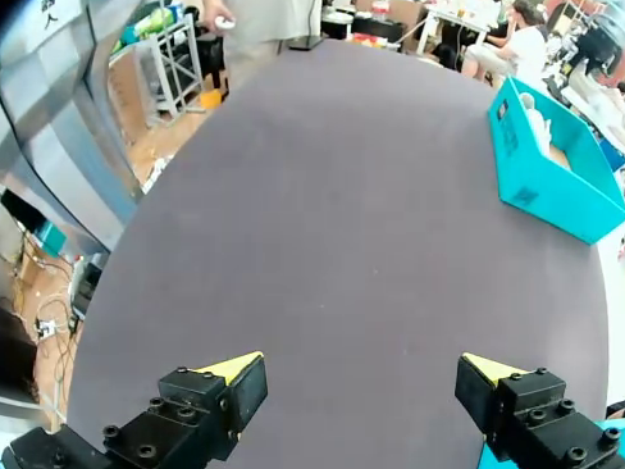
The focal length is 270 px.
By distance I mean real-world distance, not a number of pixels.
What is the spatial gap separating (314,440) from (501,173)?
1.882 feet

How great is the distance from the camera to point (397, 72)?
0.667m

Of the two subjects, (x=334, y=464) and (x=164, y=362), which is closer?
(x=334, y=464)

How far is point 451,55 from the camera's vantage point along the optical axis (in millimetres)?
1890

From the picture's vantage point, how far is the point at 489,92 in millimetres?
665

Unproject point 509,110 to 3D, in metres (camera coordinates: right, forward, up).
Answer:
(0.425, 0.446, 0.300)

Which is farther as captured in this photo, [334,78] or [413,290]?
[334,78]

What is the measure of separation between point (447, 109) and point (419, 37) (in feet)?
8.315

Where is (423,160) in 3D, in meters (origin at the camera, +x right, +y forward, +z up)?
(0.204, 0.469, 0.145)

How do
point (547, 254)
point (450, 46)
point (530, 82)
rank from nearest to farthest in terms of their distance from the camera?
1. point (547, 254)
2. point (530, 82)
3. point (450, 46)

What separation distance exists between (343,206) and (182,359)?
0.323m

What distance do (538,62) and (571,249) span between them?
2.124 m

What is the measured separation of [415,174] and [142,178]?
1.691 meters

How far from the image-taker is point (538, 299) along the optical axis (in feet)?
1.056

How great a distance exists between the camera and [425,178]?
445 millimetres

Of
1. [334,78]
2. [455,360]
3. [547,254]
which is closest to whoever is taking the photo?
[455,360]

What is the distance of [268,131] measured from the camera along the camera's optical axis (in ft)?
1.671

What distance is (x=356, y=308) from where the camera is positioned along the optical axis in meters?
0.334

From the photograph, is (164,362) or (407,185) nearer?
(164,362)

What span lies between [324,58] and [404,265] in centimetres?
68.4

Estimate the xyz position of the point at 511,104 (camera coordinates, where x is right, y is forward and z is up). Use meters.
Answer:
(0.427, 0.435, 0.314)

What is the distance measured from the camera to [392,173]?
0.450 meters

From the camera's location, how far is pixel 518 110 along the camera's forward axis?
0.402 metres
